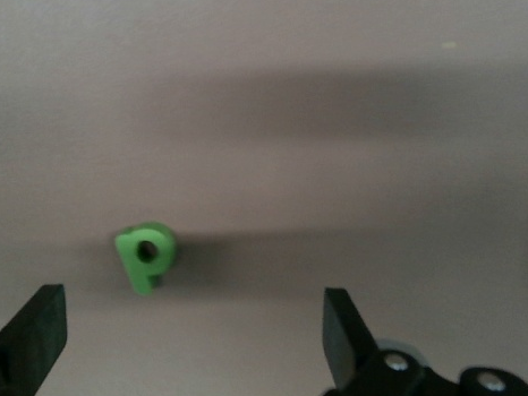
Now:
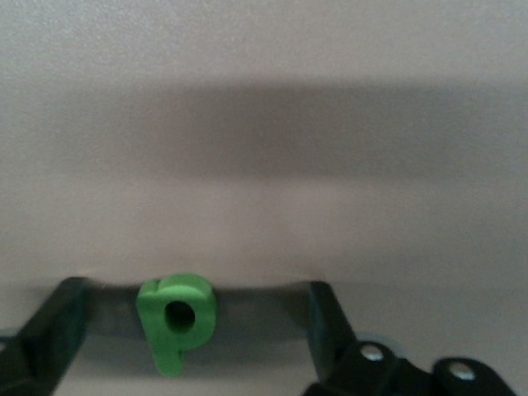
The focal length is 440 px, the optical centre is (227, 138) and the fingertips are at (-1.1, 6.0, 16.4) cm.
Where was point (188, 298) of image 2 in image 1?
[153, 238]
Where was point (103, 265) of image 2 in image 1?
[92, 218]
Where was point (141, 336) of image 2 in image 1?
[123, 268]
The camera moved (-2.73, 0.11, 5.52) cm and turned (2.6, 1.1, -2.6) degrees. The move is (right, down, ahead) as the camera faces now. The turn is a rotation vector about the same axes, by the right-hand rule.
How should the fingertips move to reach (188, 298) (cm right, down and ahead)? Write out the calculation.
Same point in image 1: (153, 238)
Lens distortion: small
Corrected for the turn = (153, 238) rotated by (-2.6, -1.1, 2.6) degrees = (138, 256)
Parallax in x = 138 - 188 = -50 px
Pixels from centre = 138 - 227 = -89 px
Depth = (focal length · move right - pixels from centre · move ahead) / parallax = (440 · (-2.73) - (-89) · 5.52) / (-50) = (-1201.2 - (-491.28)) / (-50) = -709.92 / (-50) = 14.2 cm
Right of the camera = (x - centre x) · depth / focal length = (188 - 227) · 14.2 / 440 = -1.3 cm
Down from the camera = (y - centre y) · depth / focal length = (298 - 138) · 14.2 / 440 = 5.2 cm
Offset = (right, down, depth) - fingertips = (-1.3, 5.2, 14.2) - (-1.1, 6.0, 16.4) = (-0.2, -0.8, -2.2) cm
Between the fingers? maybe
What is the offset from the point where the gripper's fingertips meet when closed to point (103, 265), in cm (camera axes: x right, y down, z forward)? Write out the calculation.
Same point in image 1: (92, 218)
Lens distortion: small
Corrected for the turn = (92, 218) rotated by (-2.6, -1.1, 2.6) degrees = (77, 233)
Parallax in y = 233 - 265 = -32 px
Pixels from centre = 233 - 138 = 95 px
Depth = (focal length · move down - pixels from centre · move ahead) / parallax = (440 · 0.11 - 95 · 5.52) / (-32) = (48.4 - 524.4) / (-32) = -476 / (-32) = 14.9 cm
Right of the camera = (x - centre x) · depth / focal length = (103 - 227) · 14.9 / 440 = -4.2 cm
Down from the camera = (y - centre y) · depth / focal length = (265 - 138) · 14.9 / 440 = 4.3 cm
Offset = (right, down, depth) - fingertips = (-4.2, 4.3, 14.9) - (-1.1, 6.0, 16.4) = (-3.1, -1.7, -1.5) cm
Between the fingers? no
